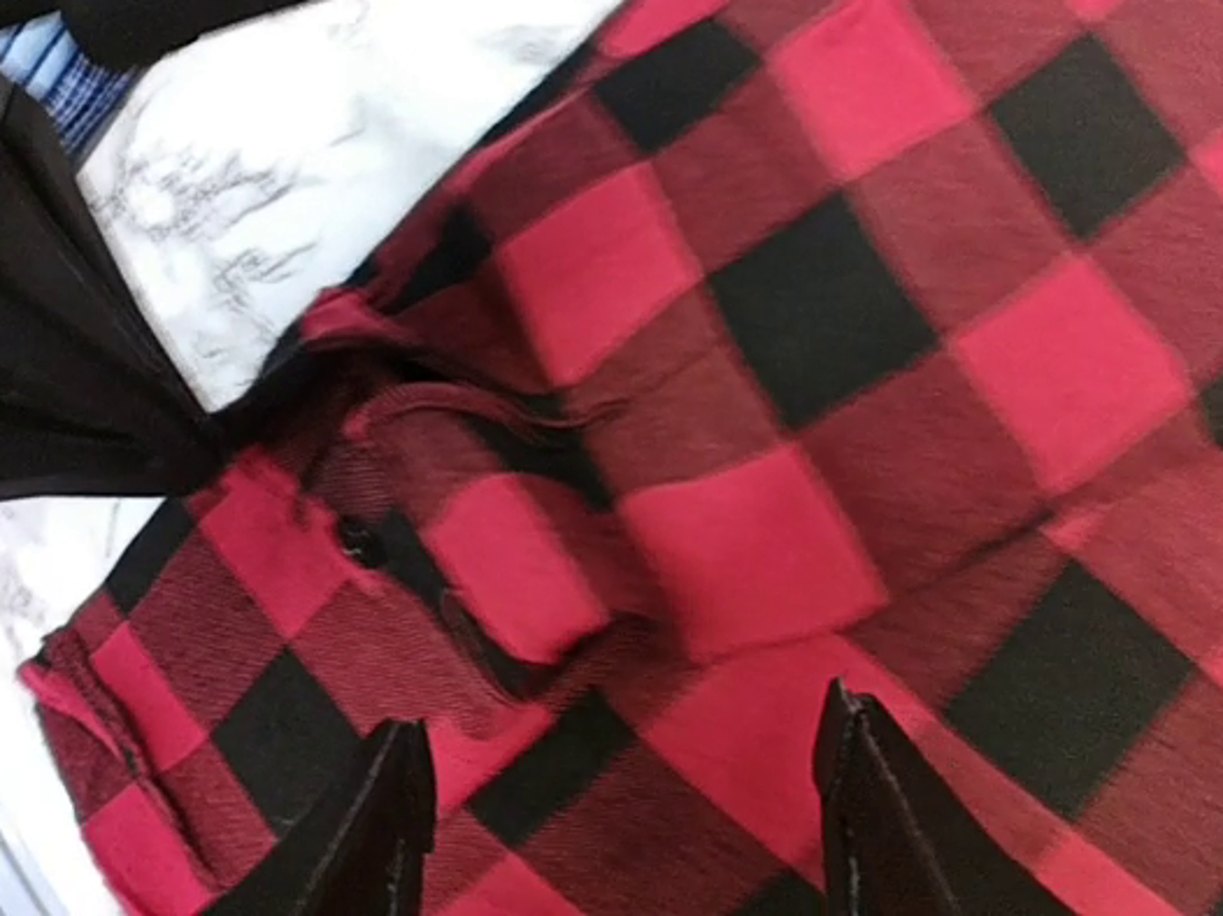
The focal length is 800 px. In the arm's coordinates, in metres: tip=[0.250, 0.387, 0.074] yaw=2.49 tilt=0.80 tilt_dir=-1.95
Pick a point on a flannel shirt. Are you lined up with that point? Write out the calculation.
Flannel shirt: pixel (882, 328)
Where the gripper would land if lowered straight down: (681, 704)
Error right in the image ≈ 0.044 m
Error up in the image ≈ 0.071 m
Image right, in the arm's axes = (cos(yaw), sin(yaw)) = (cos(2.49), sin(2.49)) = (-0.795, 0.606)
Image up, in the arm's axes = (-sin(yaw), cos(yaw)) = (-0.606, -0.795)
Move = error right × image right + error up × image up = 0.044 × (-0.795, 0.606) + 0.071 × (-0.606, -0.795) = (-0.078, -0.030) m
Target = tip + move = (0.250, 0.387) + (-0.078, -0.030) = (0.172, 0.357) m
Distance to move = √((-0.078)² + (-0.030)²) = 0.084 m
Lined up (within 0.02 m)? 0.084 ≥ 0.02, so no
